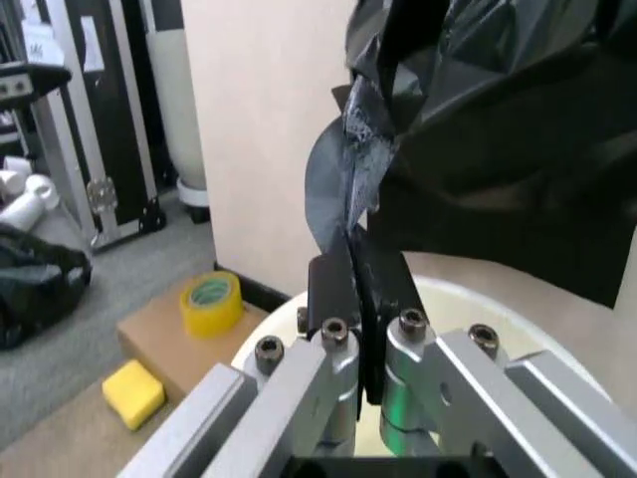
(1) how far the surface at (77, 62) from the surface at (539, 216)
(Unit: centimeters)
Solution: 114.2 cm
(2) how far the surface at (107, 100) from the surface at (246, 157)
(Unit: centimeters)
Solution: 60.7 cm
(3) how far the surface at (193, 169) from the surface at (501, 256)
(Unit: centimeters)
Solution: 97.9 cm
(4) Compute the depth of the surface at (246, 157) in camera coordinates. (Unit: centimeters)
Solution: 67.8 cm
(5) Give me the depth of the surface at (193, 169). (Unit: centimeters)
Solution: 111.0 cm
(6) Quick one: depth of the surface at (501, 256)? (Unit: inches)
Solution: 15.9 in
